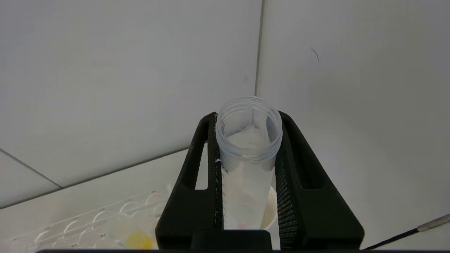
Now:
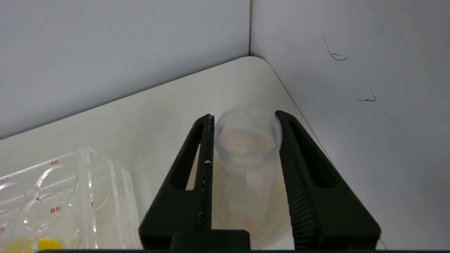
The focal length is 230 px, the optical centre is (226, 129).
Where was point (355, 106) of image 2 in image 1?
hidden
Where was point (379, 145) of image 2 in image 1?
hidden
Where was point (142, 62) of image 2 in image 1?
[189, 133]
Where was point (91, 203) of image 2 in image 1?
hidden
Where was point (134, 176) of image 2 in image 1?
hidden
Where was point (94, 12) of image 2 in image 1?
[173, 111]
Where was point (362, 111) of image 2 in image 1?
hidden
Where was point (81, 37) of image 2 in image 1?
[162, 123]
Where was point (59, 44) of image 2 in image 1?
[150, 126]
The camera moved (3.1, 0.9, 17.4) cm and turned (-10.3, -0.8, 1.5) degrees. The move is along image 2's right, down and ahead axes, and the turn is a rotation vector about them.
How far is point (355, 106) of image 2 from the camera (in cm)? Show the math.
Same point in image 1: hidden, so can't triangulate
Depth ≈ 16.2 cm
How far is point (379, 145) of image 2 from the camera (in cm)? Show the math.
Same point in image 1: hidden, so can't triangulate
Depth ≈ 15.3 cm
